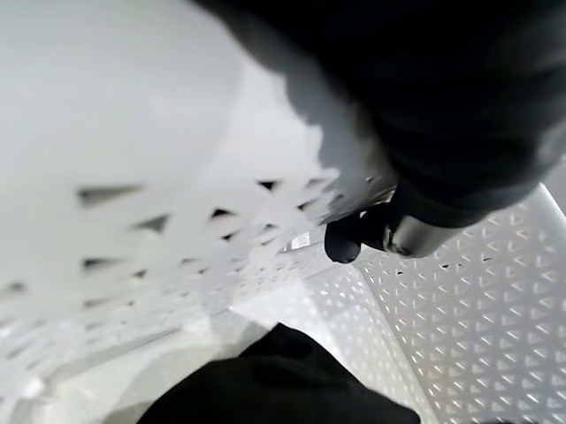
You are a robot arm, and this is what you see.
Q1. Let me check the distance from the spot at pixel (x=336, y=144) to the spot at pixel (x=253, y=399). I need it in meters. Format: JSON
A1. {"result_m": 0.102}

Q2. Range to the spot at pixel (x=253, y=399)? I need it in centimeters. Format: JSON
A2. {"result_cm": 11.0}

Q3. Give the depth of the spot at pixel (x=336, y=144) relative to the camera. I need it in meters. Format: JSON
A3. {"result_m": 0.063}

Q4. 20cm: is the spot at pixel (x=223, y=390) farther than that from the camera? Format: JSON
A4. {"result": false}

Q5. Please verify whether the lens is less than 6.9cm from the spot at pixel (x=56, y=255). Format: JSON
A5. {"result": true}

